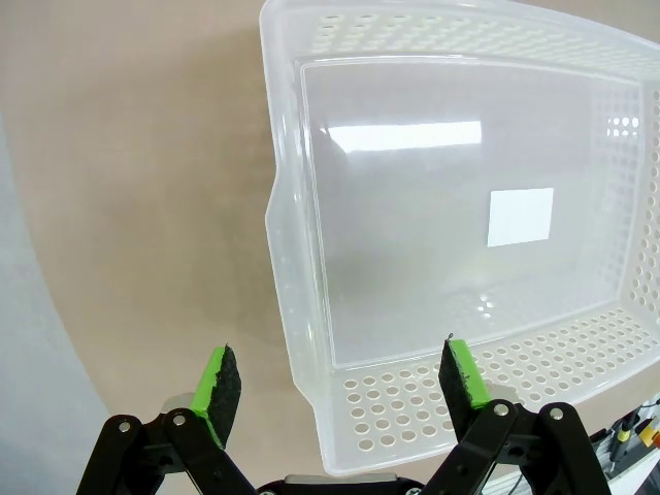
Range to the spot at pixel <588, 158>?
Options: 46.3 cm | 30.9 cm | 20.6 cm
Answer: 20.6 cm
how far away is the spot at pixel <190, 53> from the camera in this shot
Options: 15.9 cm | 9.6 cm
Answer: 15.9 cm
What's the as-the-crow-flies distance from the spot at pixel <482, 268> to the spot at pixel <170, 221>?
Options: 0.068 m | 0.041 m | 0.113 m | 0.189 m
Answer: 0.189 m
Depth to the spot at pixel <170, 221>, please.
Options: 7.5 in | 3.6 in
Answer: 7.5 in
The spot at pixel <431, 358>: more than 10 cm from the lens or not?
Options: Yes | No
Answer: Yes
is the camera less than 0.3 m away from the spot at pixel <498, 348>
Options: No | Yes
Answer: Yes
